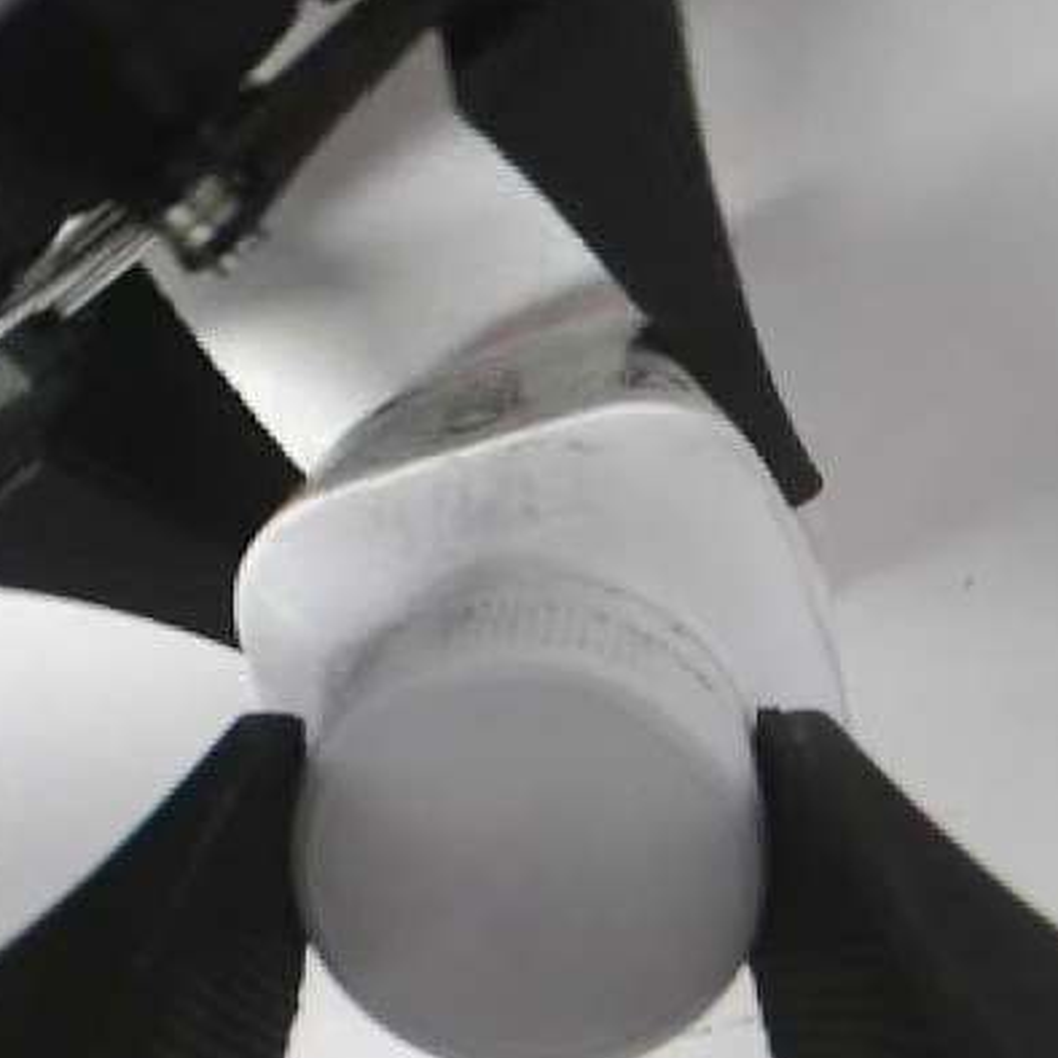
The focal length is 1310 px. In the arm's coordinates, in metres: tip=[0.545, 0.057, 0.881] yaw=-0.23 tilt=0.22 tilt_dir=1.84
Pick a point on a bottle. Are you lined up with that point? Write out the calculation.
Bottle: pixel (530, 605)
Spot straight below the gripper: (533, 813)
Error right in the image ≈ -0.001 m
Error up in the image ≈ 0.021 m
Image right, in the arm's axes = (cos(yaw), sin(yaw)) = (cos(-0.23), sin(-0.23)) = (0.974, -0.228)
Image up, in the arm's axes = (-sin(yaw), cos(yaw)) = (0.228, 0.974)
Move = error right × image right + error up × image up = -0.001 × (0.974, -0.228) + 0.021 × (0.228, 0.974) = (0.004, 0.021) m
Target = tip + move = (0.545, 0.057) + (0.004, 0.021) = (0.549, 0.078) m
Length of the move = √(0.004² + 0.021²) = 0.021 m
Lined up (within 0.02 m)? 0.021 ≥ 0.02, so no
